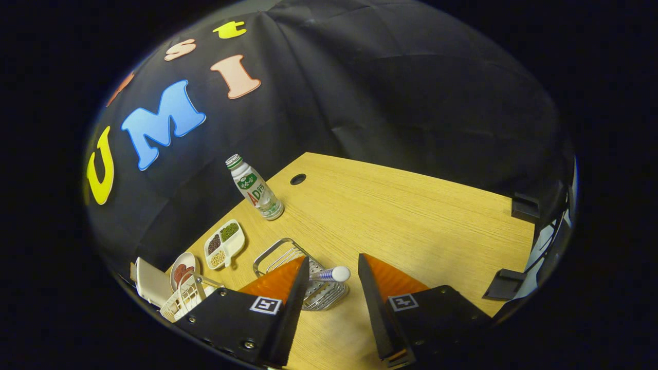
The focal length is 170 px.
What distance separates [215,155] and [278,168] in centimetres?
31.6

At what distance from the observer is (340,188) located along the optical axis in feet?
1.408

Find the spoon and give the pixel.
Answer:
(335, 274)

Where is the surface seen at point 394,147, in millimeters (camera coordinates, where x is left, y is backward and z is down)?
(-293, -746, -240)

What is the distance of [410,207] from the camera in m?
0.295

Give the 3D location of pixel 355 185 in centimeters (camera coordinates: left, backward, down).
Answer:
(-5.5, -41.7, -1.6)

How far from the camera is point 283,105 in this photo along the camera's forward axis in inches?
27.46

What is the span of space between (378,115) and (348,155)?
31.5 centimetres

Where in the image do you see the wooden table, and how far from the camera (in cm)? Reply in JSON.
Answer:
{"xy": [412, 216], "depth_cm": 27.8}

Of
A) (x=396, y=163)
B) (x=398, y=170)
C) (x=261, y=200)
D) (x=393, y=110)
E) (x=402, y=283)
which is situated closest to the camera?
(x=402, y=283)

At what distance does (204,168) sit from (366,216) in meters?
0.648

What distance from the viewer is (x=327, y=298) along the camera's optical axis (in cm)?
17.0

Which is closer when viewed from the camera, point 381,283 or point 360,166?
point 381,283

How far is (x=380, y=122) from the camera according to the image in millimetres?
689

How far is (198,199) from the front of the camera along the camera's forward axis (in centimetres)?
53.2

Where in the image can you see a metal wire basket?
[279, 253]

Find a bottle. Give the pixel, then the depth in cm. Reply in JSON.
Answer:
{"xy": [255, 189], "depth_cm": 34.5}

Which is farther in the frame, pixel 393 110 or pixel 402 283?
pixel 393 110

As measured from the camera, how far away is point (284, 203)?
461 millimetres

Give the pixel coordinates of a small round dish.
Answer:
(182,270)

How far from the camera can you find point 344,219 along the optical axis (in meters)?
0.338

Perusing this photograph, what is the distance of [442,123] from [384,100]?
0.874 feet

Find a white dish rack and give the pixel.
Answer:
(185, 299)
